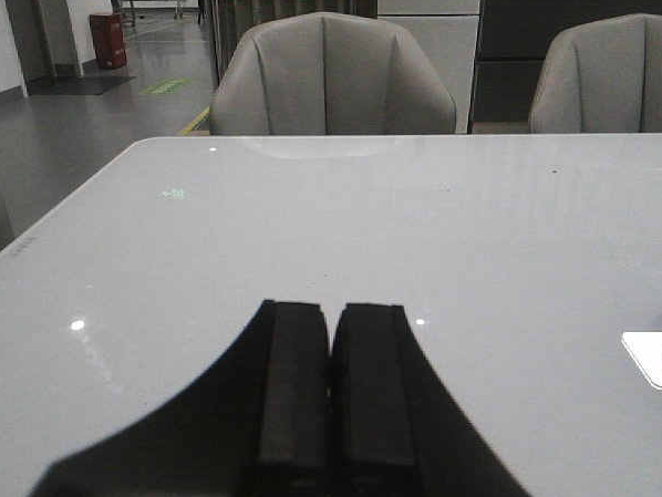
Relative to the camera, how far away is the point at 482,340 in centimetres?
40.9

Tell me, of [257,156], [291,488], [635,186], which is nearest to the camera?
[291,488]

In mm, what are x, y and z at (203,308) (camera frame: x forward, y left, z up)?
(455, 106, -49)

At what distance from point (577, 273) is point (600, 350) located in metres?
0.111

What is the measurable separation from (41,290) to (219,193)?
0.835 ft

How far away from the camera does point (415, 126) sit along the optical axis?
1.090 m

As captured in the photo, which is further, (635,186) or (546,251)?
(635,186)

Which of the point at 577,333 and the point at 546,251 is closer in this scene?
the point at 577,333

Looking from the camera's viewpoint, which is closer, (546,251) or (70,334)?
(70,334)

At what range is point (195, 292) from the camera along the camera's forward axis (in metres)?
0.478

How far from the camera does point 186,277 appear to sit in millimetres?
501

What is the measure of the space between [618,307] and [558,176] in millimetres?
312

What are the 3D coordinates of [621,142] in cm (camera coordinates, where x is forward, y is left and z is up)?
(83.8, -45.1, 16.5)

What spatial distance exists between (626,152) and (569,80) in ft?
0.876

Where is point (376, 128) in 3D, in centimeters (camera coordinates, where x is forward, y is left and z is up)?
(114.0, -9.8, 25.4)

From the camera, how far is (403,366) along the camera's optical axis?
0.308 ft

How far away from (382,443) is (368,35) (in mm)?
1141

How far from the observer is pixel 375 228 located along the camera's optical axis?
0.586 m

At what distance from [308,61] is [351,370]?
3.658 feet

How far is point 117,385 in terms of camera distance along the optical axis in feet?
1.231

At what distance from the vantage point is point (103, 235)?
23.00 inches

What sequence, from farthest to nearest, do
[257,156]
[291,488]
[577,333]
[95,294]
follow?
1. [257,156]
2. [95,294]
3. [577,333]
4. [291,488]

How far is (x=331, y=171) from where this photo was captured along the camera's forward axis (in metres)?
0.755
